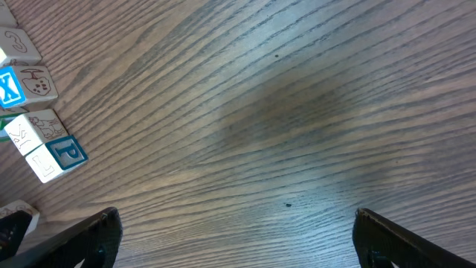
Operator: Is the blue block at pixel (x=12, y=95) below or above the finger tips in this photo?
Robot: above
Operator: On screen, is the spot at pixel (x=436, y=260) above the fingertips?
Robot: no
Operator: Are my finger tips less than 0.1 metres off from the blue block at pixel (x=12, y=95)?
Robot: no
